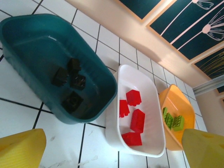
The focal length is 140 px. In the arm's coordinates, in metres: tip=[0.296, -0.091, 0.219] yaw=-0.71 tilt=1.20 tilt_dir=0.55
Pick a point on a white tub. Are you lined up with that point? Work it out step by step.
White tub: at (154, 105)
Going straight down, the gripper lands at: (34, 163)
Offset right in the image: about 0.281 m
Offset up in the image: about 0.173 m
Image right, in the arm's axes = (cos(yaw), sin(yaw)) = (cos(-0.71), sin(-0.71)) = (0.758, -0.652)
Image up, in the arm's axes = (-sin(yaw), cos(yaw)) = (0.652, 0.758)
Move = offset right * image right + offset up * image up = 0.281 * (0.758, -0.652) + 0.173 * (0.652, 0.758) = (0.326, -0.052) m
New position = tip + move = (0.296, -0.091) + (0.326, -0.052) = (0.622, -0.143) m
Length of the move = sqrt(0.326^2 + (-0.052)^2) = 0.330 m
Lined up (within 0.02 m)? 0.330 >= 0.02, so no
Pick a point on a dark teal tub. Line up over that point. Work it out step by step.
Dark teal tub: at (32, 38)
Going straight down, the gripper lands at: (34, 163)
Offset right in the image: about -0.086 m
Offset up in the image: about 0.245 m
Image right, in the arm's axes = (cos(yaw), sin(yaw)) = (cos(-0.71), sin(-0.71)) = (0.758, -0.652)
Image up, in the arm's axes = (-sin(yaw), cos(yaw)) = (0.652, 0.758)
Move = offset right * image right + offset up * image up = -0.086 * (0.758, -0.652) + 0.245 * (0.652, 0.758) = (0.095, 0.242) m
New position = tip + move = (0.296, -0.091) + (0.095, 0.242) = (0.391, 0.151) m
Length of the move = sqrt(0.095^2 + 0.242^2) = 0.260 m
Already lined up (within 0.02 m)? 0.260 >= 0.02, so no
